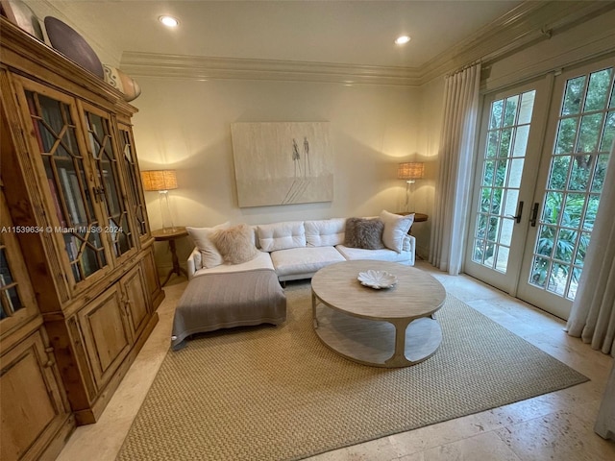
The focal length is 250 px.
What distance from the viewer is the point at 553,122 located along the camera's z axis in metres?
2.28

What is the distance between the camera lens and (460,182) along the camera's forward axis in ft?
10.2

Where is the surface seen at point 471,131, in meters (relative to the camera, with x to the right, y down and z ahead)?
(1.91, -1.16, 2.95)

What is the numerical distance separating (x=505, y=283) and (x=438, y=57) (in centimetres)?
287

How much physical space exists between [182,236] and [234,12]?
7.79 feet

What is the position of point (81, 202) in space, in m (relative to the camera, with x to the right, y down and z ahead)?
(-1.42, -0.18, 1.59)

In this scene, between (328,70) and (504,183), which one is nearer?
(504,183)

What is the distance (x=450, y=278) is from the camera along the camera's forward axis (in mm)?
3301

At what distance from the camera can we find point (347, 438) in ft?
4.49

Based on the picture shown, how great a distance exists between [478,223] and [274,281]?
262cm

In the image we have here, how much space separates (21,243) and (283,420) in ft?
5.36

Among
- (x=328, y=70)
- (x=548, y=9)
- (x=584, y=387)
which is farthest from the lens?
(x=328, y=70)

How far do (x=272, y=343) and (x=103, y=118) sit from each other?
2194mm

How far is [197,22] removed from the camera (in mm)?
2340

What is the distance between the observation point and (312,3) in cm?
211

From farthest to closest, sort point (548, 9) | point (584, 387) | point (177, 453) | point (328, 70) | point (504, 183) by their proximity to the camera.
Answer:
point (328, 70), point (504, 183), point (548, 9), point (584, 387), point (177, 453)

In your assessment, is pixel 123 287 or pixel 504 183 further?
pixel 504 183

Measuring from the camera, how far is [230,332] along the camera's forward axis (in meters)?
2.31

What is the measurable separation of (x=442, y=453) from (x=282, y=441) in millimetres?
817

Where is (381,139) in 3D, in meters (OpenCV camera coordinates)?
(1.14, -1.39, 3.88)

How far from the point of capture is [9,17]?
1.24 metres

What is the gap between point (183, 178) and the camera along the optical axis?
340 centimetres
